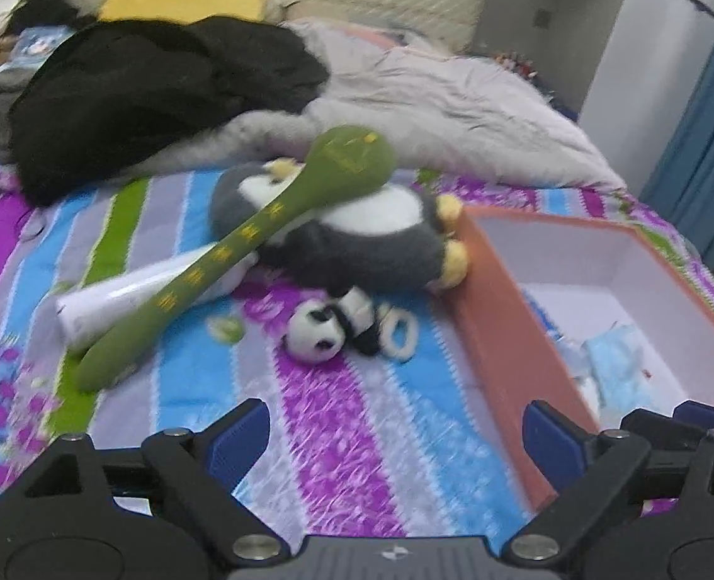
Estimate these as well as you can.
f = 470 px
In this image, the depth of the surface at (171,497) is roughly 3.0 inches.
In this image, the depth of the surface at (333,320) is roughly 18.3 inches.
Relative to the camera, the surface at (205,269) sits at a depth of 18.2 inches.
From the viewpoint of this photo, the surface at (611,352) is 19.8 inches away.
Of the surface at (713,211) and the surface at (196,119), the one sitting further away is the surface at (713,211).
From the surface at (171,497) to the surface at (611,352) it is 21.6 inches.
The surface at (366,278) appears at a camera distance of 20.8 inches.
